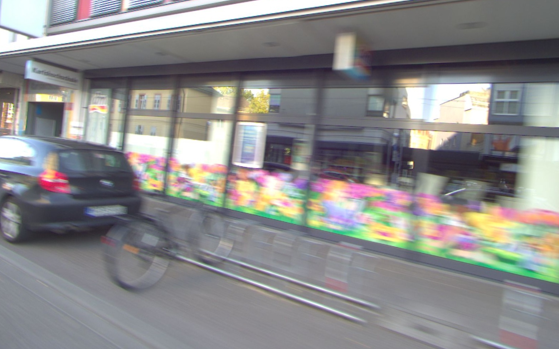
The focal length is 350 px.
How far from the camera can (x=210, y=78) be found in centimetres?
854

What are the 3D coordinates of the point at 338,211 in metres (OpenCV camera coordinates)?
(1.10, 0.67, 6.54)

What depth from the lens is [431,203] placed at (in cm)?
559

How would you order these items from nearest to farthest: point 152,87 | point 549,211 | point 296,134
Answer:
point 549,211
point 152,87
point 296,134

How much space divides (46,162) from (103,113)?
6.78 meters

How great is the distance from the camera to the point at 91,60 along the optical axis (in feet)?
32.1

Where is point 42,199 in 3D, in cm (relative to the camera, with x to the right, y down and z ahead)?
(-302, 31, 476)

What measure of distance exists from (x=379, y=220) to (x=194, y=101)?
7778mm

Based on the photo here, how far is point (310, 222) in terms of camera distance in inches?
270

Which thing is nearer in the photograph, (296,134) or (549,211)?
(549,211)

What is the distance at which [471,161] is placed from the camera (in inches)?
908

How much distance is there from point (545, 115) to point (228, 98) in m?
6.17

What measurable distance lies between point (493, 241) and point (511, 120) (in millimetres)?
4190

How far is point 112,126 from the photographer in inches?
437

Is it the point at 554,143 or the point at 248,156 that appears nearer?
the point at 554,143

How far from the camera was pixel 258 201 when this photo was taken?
7.59 m

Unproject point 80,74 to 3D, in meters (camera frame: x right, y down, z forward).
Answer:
(-6.41, -3.12, 11.92)

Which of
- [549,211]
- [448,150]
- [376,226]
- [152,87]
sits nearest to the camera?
[549,211]

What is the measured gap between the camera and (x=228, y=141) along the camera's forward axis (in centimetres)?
818

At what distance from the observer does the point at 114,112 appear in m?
11.1

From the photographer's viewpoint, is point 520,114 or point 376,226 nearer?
point 376,226

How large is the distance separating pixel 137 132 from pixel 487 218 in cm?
1046

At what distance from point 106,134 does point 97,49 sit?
10.1ft
